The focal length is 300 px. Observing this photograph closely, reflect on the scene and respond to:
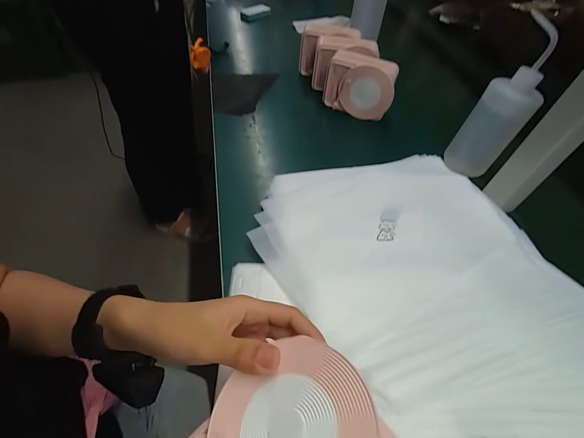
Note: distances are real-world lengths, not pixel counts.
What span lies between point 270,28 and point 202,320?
0.91 metres

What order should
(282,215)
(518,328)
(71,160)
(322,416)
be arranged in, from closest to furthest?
1. (322,416)
2. (518,328)
3. (282,215)
4. (71,160)

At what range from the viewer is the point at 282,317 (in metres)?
0.24

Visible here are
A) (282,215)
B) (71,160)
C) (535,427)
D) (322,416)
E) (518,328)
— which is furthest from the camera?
(71,160)

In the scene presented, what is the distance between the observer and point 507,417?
0.24 metres

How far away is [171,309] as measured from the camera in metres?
0.24

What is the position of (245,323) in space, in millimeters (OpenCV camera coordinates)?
(-36, 81, 235)

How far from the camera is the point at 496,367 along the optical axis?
27.3 cm

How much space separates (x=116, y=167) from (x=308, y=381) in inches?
77.31

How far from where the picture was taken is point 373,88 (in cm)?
54.3

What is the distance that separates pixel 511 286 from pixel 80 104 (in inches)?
82.19

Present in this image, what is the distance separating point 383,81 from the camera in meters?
0.53

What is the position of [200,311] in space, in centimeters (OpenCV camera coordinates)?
(-7.0, 7.1, 23.2)

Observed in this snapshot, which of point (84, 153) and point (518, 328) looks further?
point (84, 153)

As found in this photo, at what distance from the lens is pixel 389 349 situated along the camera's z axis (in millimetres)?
292

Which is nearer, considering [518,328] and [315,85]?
[518,328]

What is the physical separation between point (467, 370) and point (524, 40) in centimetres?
95.2

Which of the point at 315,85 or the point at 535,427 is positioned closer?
the point at 535,427

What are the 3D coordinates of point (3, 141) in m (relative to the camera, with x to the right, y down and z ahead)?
(-1.525, -0.408, 1.609)

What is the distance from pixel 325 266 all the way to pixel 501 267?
0.21 metres

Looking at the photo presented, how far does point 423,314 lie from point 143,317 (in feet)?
0.90

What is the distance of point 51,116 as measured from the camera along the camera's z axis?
167.8cm

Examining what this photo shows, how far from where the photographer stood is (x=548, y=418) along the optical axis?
0.782ft
